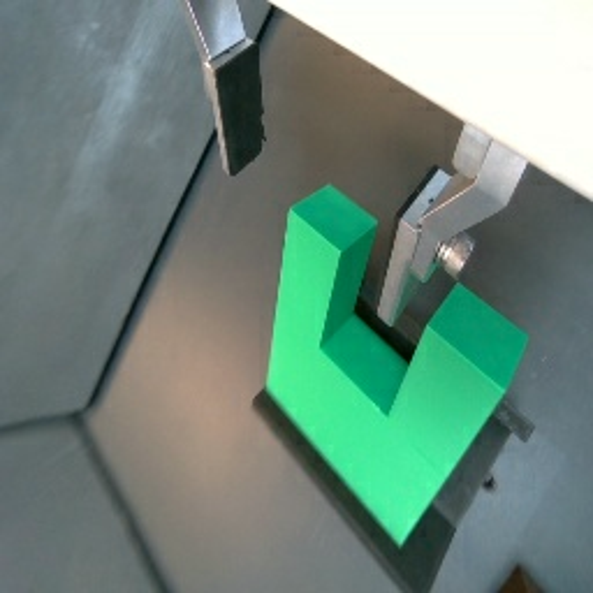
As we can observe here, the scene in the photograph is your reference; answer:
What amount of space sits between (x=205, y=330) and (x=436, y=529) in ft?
0.631

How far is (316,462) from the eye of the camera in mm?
206

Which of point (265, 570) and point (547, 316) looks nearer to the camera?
point (547, 316)

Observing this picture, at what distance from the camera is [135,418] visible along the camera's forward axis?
313 millimetres

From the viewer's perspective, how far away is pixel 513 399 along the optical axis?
0.197 metres

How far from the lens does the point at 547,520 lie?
0.185 m

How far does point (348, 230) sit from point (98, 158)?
23.1 cm

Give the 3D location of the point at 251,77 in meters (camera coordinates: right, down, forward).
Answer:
(-0.015, -0.062, 0.136)

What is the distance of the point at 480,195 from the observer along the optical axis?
0.092 m

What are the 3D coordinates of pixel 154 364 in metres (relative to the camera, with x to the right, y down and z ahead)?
(-0.117, 0.045, 0.311)

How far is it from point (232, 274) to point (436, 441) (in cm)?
18.4

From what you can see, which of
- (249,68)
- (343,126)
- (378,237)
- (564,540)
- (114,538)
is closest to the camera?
(249,68)

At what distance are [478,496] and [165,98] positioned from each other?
303 mm

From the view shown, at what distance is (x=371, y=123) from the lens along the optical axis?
0.252 m

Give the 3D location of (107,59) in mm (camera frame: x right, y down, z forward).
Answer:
(-141, -138, 278)

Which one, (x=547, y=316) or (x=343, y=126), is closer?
(x=547, y=316)

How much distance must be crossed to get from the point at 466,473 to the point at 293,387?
102 millimetres

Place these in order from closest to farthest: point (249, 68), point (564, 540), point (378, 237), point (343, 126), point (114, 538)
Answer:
point (249, 68) < point (564, 540) < point (378, 237) < point (343, 126) < point (114, 538)

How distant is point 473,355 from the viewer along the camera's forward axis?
0.417 feet

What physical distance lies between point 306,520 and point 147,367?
0.168 meters

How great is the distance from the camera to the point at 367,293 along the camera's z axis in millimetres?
190

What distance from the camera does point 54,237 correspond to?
29.5cm

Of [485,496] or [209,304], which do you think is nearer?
[485,496]
